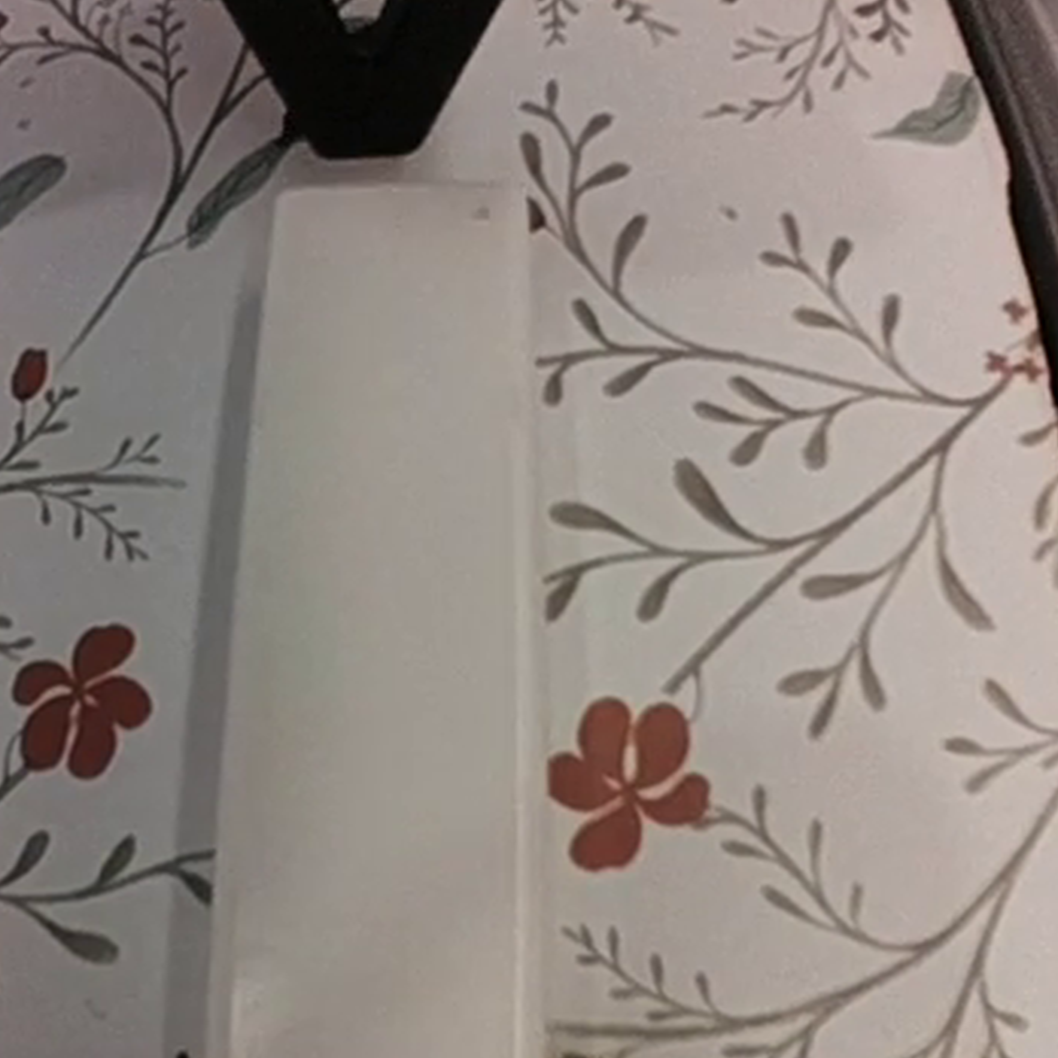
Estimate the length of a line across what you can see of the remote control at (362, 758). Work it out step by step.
Real size ≈ 2.6 cm
Opposite edges: (223, 758), (533, 758)
Size in pixels = 533 - 223 = 310 px
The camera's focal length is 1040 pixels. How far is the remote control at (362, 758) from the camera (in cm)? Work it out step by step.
Depth = focal length · real size / size in pixels = 1040 · 2.6 / 310 = 8.7 cm
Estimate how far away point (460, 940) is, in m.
0.081
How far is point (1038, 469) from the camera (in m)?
0.117
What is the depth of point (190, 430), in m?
0.129
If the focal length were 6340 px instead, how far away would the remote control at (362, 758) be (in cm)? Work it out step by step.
Depth = focal length · real size / size in pixels = 6340 · 2.6 / 310 = 53.2 cm
